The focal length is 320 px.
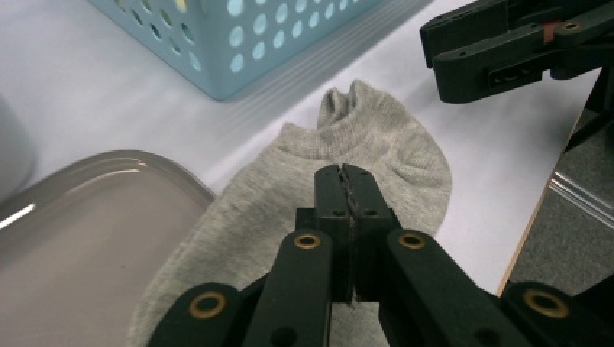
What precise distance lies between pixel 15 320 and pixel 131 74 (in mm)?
123

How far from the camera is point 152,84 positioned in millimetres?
170

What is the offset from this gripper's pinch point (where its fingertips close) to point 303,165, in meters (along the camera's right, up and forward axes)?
(-0.012, 0.011, 0.023)

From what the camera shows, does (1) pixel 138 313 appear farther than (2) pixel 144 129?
No

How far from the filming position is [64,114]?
151 mm

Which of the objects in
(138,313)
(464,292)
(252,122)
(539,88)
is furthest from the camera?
(539,88)

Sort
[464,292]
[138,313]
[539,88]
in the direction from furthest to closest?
[539,88] > [138,313] > [464,292]

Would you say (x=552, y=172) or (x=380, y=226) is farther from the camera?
(x=552, y=172)

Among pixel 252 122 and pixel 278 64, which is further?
pixel 278 64

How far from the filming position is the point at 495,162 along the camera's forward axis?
0.569 feet

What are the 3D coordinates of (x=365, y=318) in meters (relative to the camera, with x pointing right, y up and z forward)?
(0.019, -0.048, 0.103)

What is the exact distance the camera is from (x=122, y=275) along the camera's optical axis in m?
0.117

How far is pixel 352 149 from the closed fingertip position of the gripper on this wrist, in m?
0.039

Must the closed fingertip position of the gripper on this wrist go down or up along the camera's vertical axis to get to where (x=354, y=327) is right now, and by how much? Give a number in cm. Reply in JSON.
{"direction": "down", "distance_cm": 4.3}

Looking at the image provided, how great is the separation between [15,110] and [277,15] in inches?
5.24

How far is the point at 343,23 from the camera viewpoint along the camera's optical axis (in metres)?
0.218

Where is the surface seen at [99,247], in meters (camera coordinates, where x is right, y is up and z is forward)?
(-0.081, -0.029, 0.121)

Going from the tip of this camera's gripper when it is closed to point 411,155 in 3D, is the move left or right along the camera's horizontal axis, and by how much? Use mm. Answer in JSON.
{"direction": "right", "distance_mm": 41}

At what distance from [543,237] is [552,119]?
0.902m

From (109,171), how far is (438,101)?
0.182 m

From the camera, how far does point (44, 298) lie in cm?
10.9

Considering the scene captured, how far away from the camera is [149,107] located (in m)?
0.161

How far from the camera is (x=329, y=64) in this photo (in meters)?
0.199

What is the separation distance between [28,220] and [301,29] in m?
0.158

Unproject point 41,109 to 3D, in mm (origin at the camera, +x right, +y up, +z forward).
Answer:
(-129, 31, 151)

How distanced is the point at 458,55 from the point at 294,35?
3.51 inches

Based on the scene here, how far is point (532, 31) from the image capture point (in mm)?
126
